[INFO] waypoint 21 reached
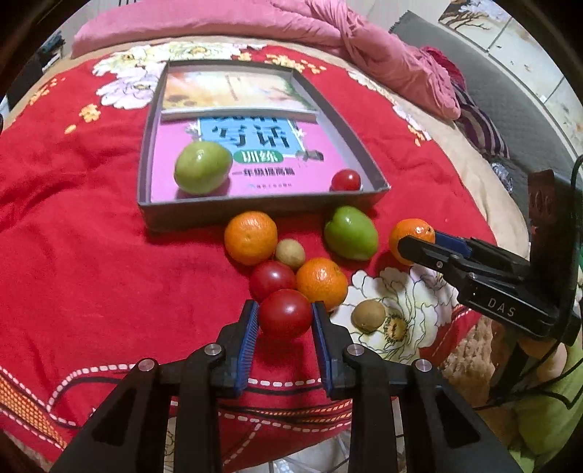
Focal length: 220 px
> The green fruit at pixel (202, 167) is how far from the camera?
Estimated at 14.4 cm.
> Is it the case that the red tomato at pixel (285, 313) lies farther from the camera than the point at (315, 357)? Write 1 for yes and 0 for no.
0
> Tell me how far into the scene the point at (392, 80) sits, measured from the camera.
Estimated at 52.2 cm.
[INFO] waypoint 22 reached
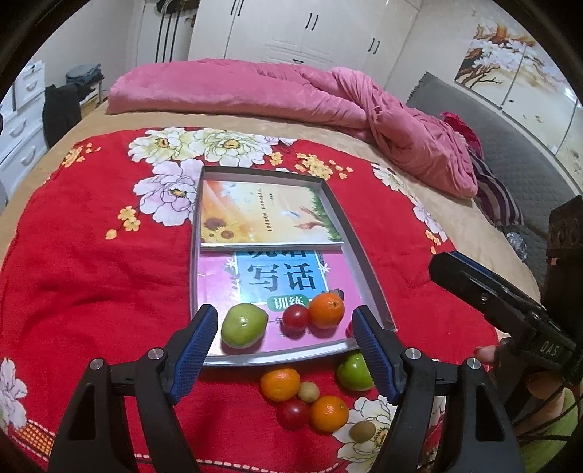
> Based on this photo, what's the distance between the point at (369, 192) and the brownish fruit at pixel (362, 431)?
Close to 44.4 cm.
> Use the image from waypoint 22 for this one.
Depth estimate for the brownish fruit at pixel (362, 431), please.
17.2 cm, roughly.
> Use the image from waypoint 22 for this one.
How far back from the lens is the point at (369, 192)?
About 46.2 cm from the camera.
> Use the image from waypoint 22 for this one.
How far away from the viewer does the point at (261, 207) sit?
Around 34.2 cm.
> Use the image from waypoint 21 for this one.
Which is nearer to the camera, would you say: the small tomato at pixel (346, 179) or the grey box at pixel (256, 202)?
The grey box, by the look of it.
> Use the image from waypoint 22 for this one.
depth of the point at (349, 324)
Approximately 25.2 cm.
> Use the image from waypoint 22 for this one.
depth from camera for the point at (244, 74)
About 61.2 cm from the camera.
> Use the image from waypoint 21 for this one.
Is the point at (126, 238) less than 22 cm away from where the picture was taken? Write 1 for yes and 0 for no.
1
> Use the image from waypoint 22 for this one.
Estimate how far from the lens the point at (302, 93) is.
Close to 64.1 cm.
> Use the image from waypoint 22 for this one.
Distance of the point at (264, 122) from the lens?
Approximately 60.3 cm.
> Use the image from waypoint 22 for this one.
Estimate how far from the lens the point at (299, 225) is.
Roughly 33.8 cm.
